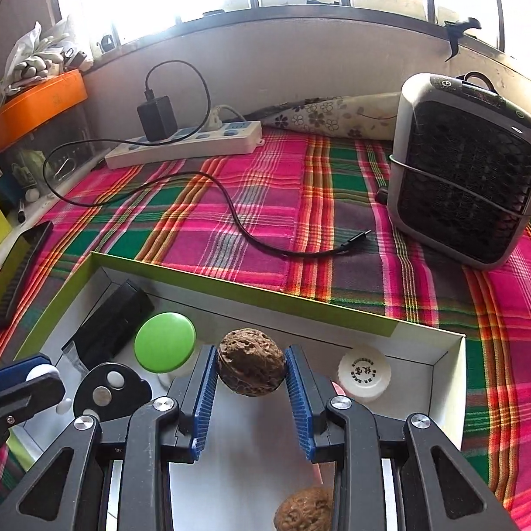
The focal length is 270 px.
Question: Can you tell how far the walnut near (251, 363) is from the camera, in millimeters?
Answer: It's roughly 105 mm from the lens.

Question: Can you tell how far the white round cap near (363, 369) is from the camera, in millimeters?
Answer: It's roughly 113 mm from the lens.

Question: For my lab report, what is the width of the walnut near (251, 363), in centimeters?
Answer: Best guess: 2.8 cm.

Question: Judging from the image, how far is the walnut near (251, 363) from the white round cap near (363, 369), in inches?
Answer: About 2.1 in, straight-line.

